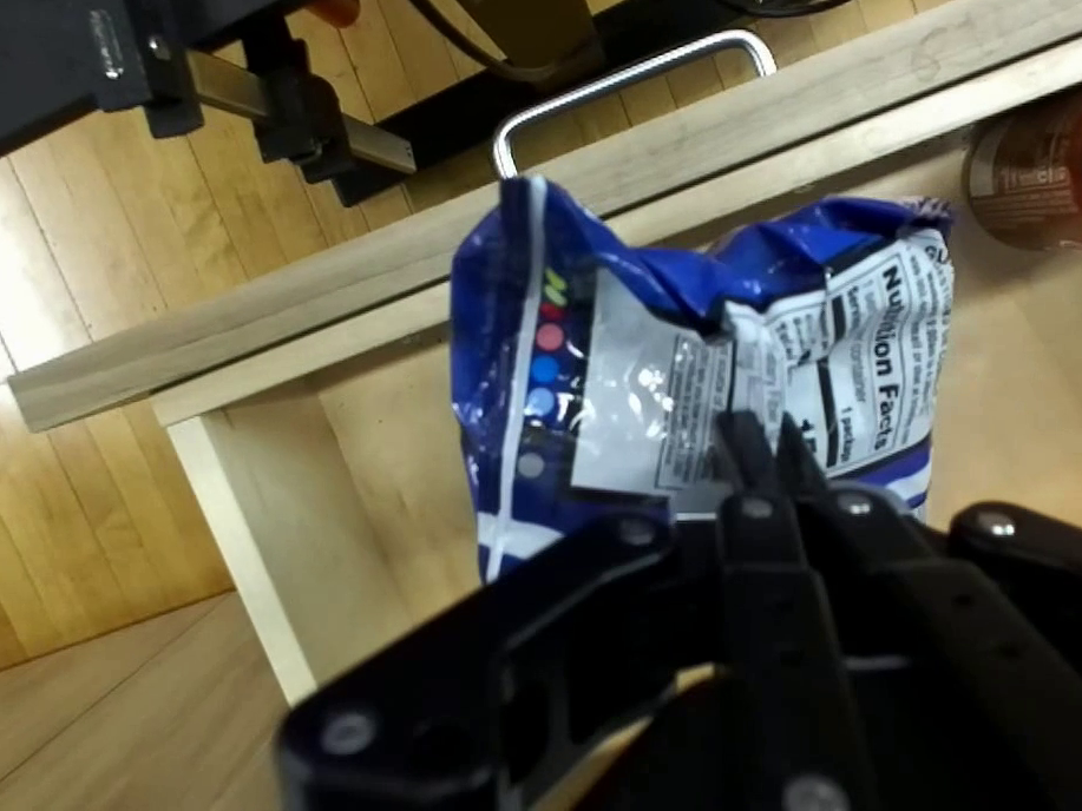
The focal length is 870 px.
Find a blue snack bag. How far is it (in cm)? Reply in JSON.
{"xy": [621, 341], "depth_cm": 16.6}
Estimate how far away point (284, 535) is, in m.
0.32
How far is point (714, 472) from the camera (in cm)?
16.1
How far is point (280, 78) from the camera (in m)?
0.34
